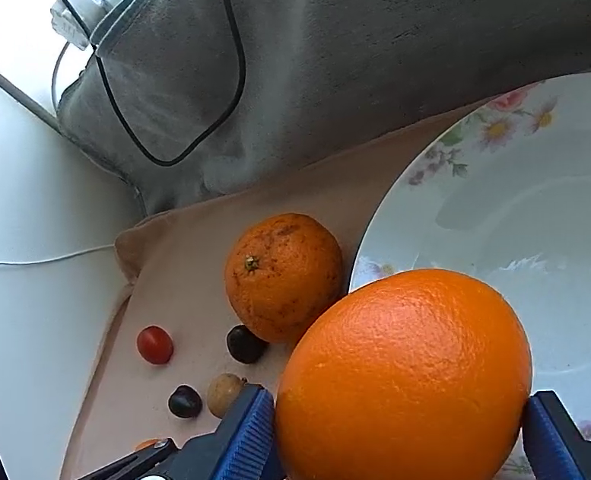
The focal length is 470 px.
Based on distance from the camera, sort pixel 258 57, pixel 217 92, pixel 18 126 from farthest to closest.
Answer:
1. pixel 18 126
2. pixel 217 92
3. pixel 258 57

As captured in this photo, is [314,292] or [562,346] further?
[314,292]

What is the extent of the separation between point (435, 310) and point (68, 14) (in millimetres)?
373

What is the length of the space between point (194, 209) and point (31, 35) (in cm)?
31.3

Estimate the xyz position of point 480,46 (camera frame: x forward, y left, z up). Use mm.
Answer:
(207, -87, 99)

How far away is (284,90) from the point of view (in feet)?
0.908

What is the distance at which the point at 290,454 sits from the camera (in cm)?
10.5

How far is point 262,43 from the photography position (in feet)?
0.873

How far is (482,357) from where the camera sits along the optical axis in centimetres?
9.4

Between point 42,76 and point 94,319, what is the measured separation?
29.0 cm

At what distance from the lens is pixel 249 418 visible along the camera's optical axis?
0.100m

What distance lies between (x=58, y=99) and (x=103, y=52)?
22.5 centimetres

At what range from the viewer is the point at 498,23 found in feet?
0.626

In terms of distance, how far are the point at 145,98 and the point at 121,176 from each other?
200 millimetres

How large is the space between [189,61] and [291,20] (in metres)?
0.091

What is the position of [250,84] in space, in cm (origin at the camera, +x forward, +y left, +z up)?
(30.1, 3.3, 10.3)

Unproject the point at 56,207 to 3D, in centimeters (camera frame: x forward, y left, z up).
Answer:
(49.3, 27.9, 4.1)

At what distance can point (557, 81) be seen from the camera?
0.186m

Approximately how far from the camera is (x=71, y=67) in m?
0.464

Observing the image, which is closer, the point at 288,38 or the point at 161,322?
the point at 288,38

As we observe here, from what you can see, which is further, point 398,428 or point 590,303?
point 590,303

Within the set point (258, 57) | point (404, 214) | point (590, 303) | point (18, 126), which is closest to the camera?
point (590, 303)

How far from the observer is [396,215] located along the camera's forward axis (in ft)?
0.739
